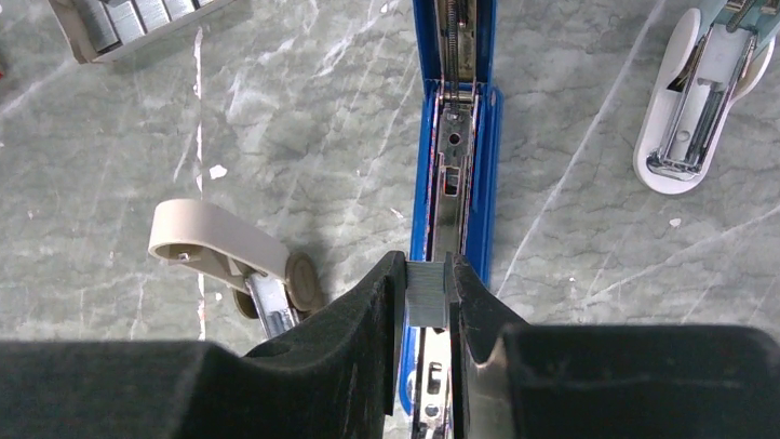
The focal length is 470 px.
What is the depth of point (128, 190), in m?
0.223
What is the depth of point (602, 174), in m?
0.193
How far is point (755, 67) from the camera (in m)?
0.159
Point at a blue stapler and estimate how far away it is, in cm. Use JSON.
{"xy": [453, 145], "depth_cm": 17.2}
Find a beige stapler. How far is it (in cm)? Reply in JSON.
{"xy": [231, 255], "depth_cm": 16.1}
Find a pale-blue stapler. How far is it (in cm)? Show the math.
Position in the image: (701, 91)
Opposite edges: (676, 24), (761, 78)
Span in the image = sqrt((761 - 676)^2 + (78 - 24)^2) = 101 px
Physical span: about 3.5 cm
Distance from the camera = focal length * physical span / span in the image = 470 * 3.5 / 101 = 16.3 cm
